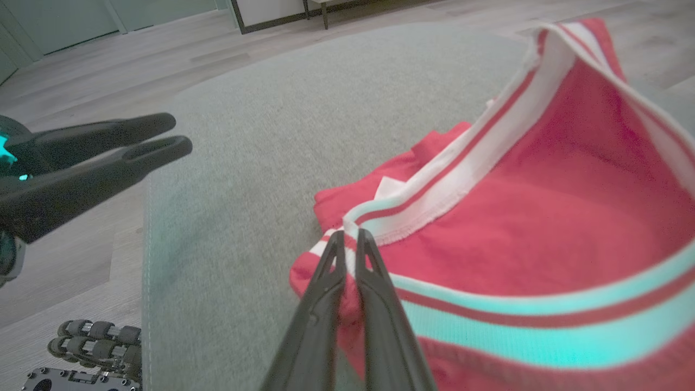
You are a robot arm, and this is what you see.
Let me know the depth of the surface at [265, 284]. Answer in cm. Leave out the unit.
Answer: 15.0
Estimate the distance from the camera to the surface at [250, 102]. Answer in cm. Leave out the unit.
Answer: 31.1
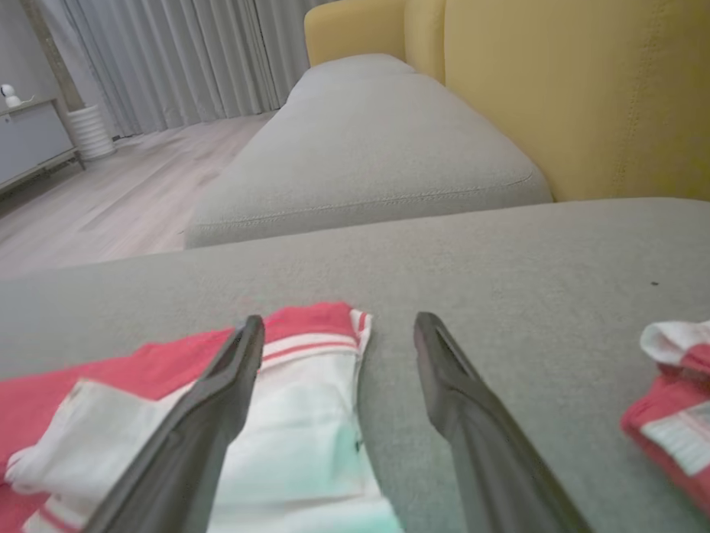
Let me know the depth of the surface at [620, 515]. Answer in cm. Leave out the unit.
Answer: 13.3
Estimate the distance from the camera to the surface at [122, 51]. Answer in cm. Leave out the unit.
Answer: 319.4
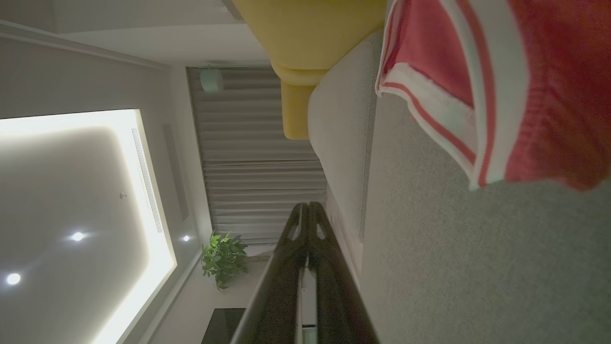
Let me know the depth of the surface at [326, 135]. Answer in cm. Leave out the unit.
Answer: 99.0
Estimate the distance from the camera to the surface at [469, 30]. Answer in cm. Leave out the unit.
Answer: 8.7
